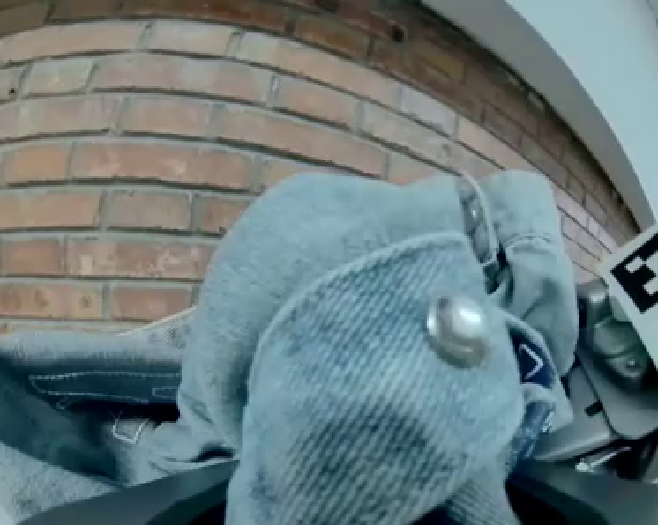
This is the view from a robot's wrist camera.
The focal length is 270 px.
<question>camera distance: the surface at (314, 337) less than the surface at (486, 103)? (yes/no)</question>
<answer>yes</answer>
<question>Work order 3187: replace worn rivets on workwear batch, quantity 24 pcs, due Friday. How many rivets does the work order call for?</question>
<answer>The work order calls for 24 pcs.</answer>
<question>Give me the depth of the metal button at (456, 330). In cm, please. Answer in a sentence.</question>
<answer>Measured from the camera, the metal button at (456, 330) is 6.7cm away.</answer>
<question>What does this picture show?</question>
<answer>A close-up of light blue denim fabric with a shiny metal button, bunched up in front of a brick wall, with dark gripper parts at the bottom edge.</answer>
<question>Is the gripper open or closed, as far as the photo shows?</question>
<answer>It looks open, with its fingers apart.</answer>
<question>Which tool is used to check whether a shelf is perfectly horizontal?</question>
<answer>A spirit level.</answer>
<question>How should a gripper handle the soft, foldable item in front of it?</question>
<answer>Pinch a fold firmly and lift slowly.</answer>
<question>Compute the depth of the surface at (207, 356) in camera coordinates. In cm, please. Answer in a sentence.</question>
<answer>Along the camera's viewing axis, the surface at (207, 356) is 10.5cm out.</answer>
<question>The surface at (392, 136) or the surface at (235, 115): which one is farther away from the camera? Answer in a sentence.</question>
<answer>In terms of distance to the camera, between the surface at (392, 136) and the surface at (235, 115) the larger belongs to the surface at (392, 136).</answer>
